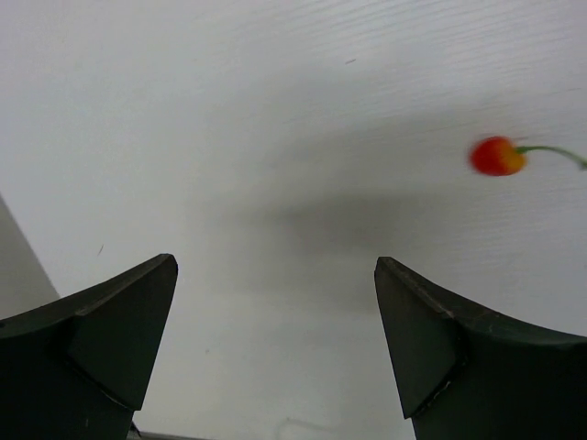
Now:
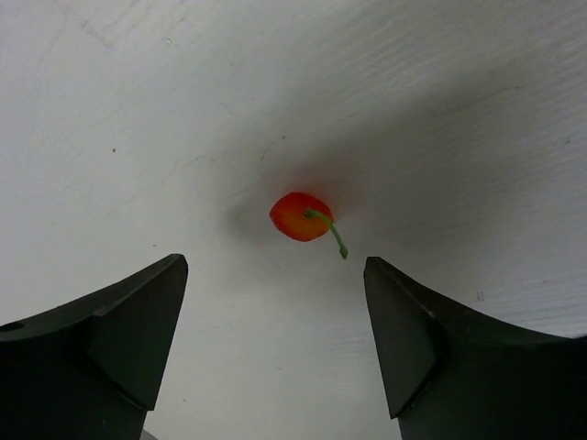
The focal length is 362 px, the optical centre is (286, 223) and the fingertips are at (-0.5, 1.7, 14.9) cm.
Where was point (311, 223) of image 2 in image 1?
[518, 158]
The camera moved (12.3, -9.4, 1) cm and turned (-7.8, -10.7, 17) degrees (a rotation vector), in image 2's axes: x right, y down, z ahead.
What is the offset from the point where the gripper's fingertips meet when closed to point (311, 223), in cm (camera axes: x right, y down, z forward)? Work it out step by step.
In image 1: (518, 158)
Lens distortion: small
With the camera's turn undone = (518, 158) rotated by (7.8, 10.7, -17) degrees = (598, 0)
Parallax in x = 598 - 311 = 287 px
Pixels from centre = 598 - 286 = 312 px
Depth = (focal length * move right - pixels from centre * move ahead) / parallax = (362 * 12.3 - 312 * 1) / 287 = (4452.6 - 312) / 287 = 4140.6 / 287 = 14.4 cm
Right of the camera = (x - centre x) * depth / focal length = (311 - 286) * 14.4 / 362 = 1.0 cm
Down from the camera = (y - centre y) * depth / focal length = (223 - 223) * 14.4 / 362 = 0.0 cm
From the fingertips = (right, down, depth) - fingertips = (1.0, 0.0, 14.4) - (-0.5, 1.7, 14.9) = (1.5, -1.7, -0.5) cm
Between the fingers? maybe
